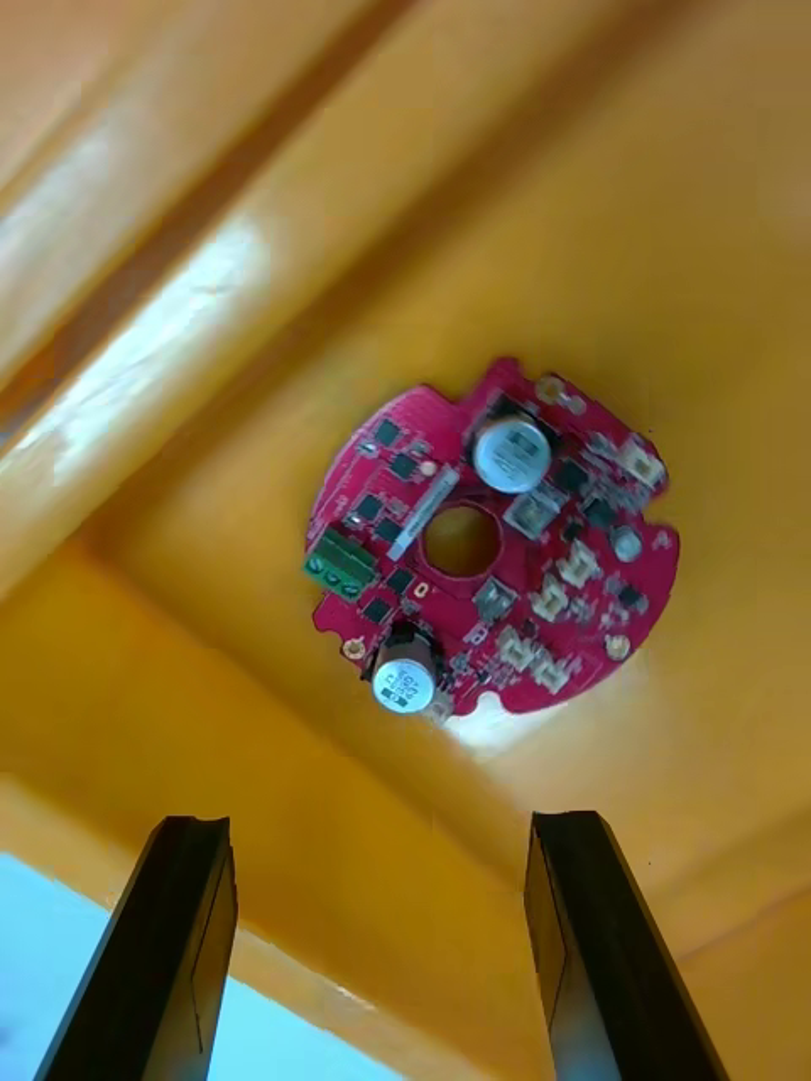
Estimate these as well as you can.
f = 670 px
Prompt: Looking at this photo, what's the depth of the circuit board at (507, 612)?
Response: 169 millimeters

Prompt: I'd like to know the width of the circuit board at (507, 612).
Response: 82 millimeters

